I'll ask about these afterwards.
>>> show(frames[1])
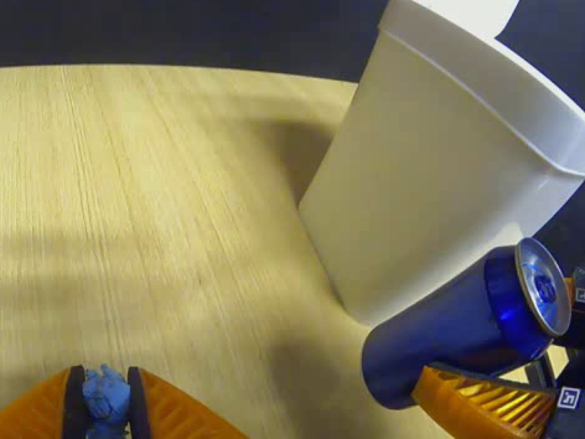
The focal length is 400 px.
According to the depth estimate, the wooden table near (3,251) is 217 millimetres from the camera.
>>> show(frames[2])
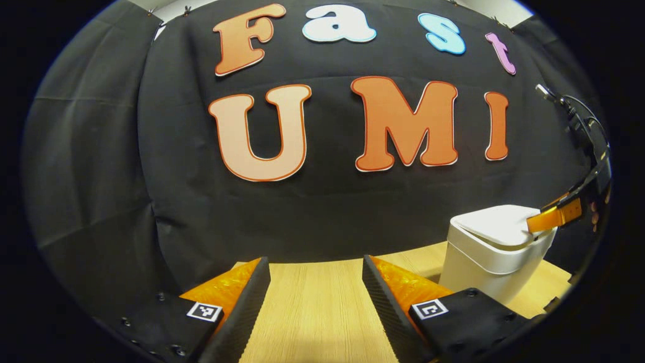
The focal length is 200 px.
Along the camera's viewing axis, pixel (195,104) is 333 millimetres out.
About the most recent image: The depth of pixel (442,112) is 353 millimetres.
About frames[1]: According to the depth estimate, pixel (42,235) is 241 millimetres from the camera.
